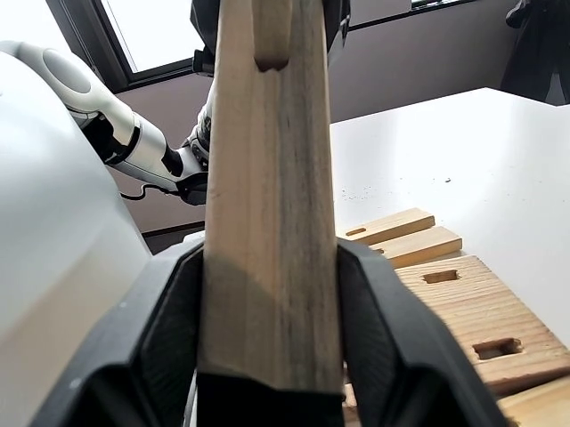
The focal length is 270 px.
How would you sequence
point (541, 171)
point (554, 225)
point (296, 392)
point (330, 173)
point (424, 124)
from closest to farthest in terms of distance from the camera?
1. point (296, 392)
2. point (330, 173)
3. point (554, 225)
4. point (541, 171)
5. point (424, 124)

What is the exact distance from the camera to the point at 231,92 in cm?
9.7

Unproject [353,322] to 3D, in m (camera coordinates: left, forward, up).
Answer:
(-0.020, 0.073, -0.025)

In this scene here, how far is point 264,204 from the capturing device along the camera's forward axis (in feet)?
0.285

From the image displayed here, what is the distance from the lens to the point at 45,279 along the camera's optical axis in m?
0.185

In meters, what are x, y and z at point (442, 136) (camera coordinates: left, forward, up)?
(-0.361, 0.602, 0.205)

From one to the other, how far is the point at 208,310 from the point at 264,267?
2.0cm

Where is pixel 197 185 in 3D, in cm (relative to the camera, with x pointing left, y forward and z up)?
(12.4, 40.6, 6.5)

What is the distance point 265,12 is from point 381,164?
525 mm

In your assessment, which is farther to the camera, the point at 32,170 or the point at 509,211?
the point at 509,211

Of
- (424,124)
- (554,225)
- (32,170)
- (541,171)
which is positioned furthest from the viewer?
(424,124)

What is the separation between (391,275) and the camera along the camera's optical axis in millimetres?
69

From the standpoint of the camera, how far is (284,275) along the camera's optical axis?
80 mm

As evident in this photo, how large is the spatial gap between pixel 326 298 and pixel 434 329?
0.097 feet

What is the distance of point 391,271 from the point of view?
7.0 cm

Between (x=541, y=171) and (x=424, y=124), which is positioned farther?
(x=424, y=124)

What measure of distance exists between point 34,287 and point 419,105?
92.2cm

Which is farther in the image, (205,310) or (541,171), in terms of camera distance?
(541,171)

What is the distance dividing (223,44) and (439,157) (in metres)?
0.553

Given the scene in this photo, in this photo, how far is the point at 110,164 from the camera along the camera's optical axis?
341 millimetres

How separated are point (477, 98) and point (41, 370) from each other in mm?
986

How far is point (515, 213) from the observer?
37.4cm

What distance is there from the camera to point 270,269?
8.1 cm
